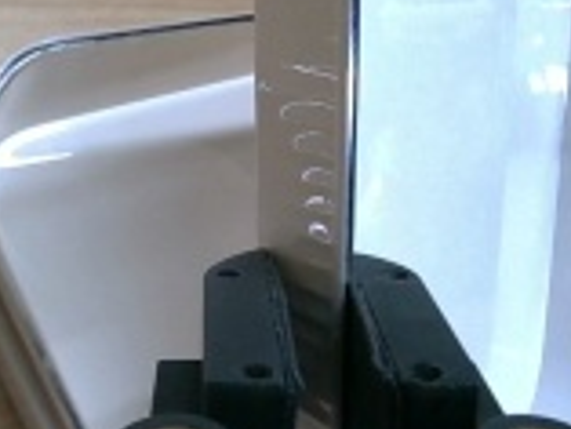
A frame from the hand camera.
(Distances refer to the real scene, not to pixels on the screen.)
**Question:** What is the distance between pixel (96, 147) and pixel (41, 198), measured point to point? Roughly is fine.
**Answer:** 2 centimetres

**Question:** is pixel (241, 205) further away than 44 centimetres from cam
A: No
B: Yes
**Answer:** A

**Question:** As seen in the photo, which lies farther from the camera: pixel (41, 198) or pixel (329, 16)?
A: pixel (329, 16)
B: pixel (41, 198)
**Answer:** B

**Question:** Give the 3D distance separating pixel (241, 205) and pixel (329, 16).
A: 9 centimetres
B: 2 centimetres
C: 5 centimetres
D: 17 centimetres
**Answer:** A

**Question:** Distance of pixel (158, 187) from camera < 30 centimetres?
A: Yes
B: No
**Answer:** A

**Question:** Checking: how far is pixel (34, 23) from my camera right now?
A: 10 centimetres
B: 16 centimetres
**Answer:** B

